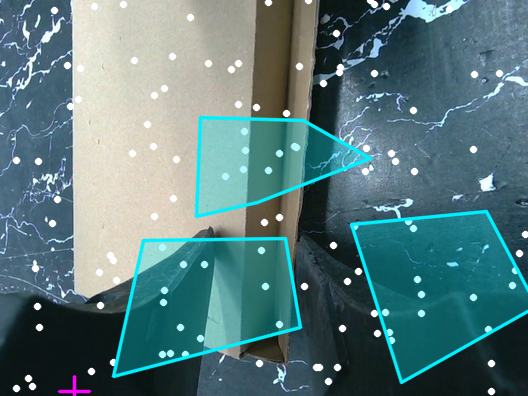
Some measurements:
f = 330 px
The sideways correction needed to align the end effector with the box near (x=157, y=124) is five centimetres to the left.
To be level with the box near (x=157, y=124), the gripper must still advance five centimetres.
